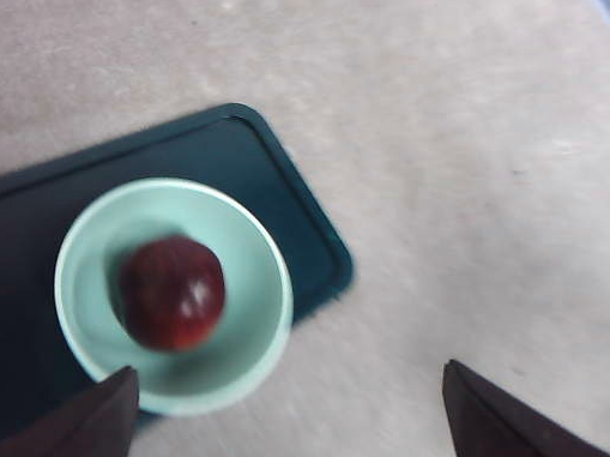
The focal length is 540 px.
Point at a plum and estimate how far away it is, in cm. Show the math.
Pixel: (173, 293)
Edges: (164, 237), (183, 350)
Span in pixels = sqrt((183 - 164)**2 + (350 - 237)**2) = 115 px
True span ~ 6.3 cm
Depth = focal length * true span / span in pixels = 540 * 6.3 / 115 = 29.6 cm
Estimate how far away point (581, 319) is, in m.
0.493
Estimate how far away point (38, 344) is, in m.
0.296
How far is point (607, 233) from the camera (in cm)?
55.6
